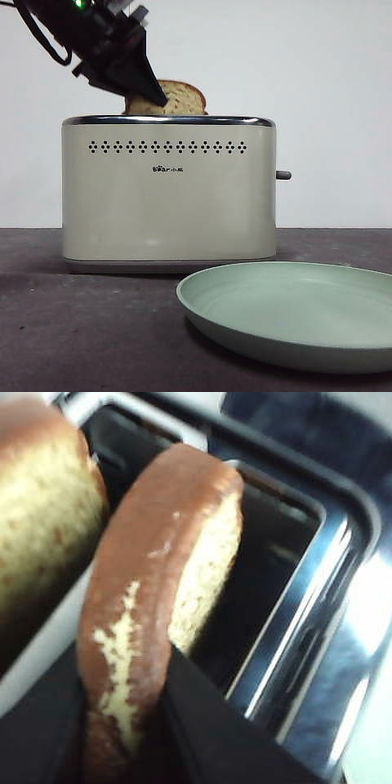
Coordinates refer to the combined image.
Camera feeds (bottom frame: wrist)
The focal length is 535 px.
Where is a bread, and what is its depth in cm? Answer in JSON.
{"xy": [161, 583], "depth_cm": 8.2}
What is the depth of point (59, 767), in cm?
7.6
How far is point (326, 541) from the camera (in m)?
0.173
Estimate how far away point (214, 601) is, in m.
0.155
